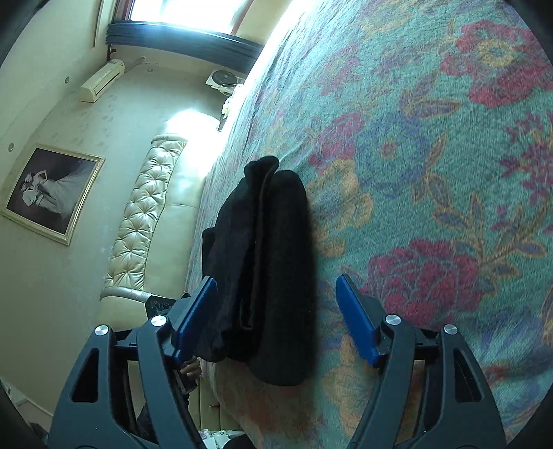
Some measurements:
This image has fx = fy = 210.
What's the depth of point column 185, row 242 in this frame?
1.243 m.
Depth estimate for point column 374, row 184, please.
0.123 m.
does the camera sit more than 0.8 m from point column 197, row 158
Yep.
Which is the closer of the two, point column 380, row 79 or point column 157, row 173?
Point column 380, row 79.
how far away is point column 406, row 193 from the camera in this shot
0.099 m.
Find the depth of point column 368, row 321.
0.075 m.
